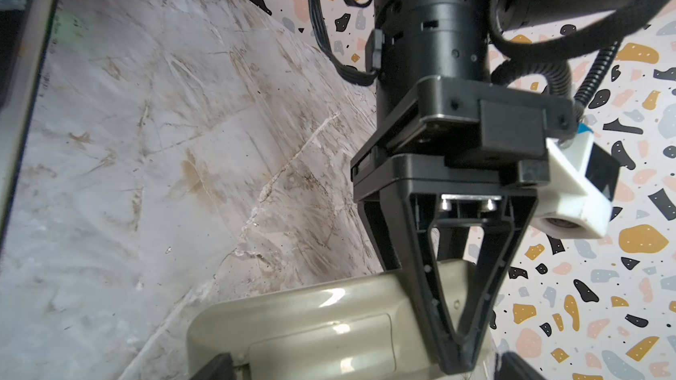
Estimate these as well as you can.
Operator: Based on the image, should the gripper go right or left to line up with the remote control at (321, 304)?
Robot: left
Operator: Moving 0.8 centimetres along the pointing direction, do the gripper's fingertips overshoot the remote control at (321, 304)? Answer yes or no.
Robot: no
Operator: Assuming the gripper does not move, does the battery cover at (321, 350) need to slide leftward to line up with it? Answer yes or no.
Robot: no
